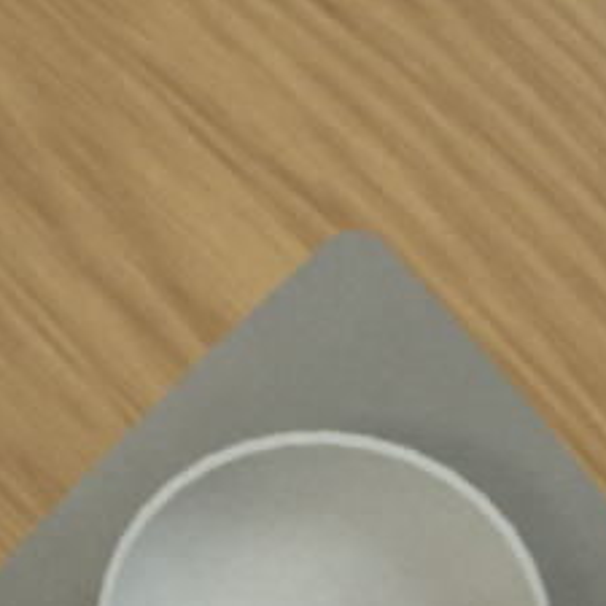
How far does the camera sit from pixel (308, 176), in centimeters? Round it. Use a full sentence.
The distance between the lens and pixel (308, 176) is 22 cm.
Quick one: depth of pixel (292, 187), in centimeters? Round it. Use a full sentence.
The range from the camera to pixel (292, 187) is 22 cm.
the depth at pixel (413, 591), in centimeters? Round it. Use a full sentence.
Pixel (413, 591) has a depth from the camera of 20 cm.
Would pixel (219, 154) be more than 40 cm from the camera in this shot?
No.
